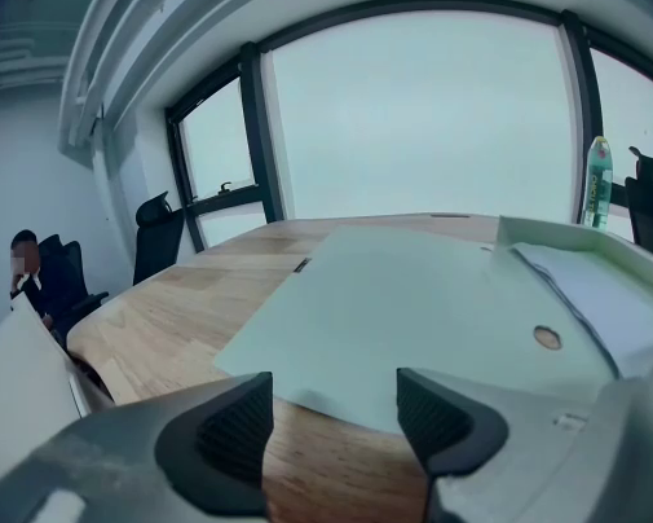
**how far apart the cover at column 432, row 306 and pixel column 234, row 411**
15.9 centimetres

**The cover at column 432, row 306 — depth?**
15.2 centimetres

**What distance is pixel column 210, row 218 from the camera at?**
137.6 centimetres

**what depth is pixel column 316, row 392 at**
12.3 centimetres

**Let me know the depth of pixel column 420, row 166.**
77.5 centimetres

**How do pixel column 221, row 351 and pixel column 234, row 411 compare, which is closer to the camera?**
pixel column 234, row 411

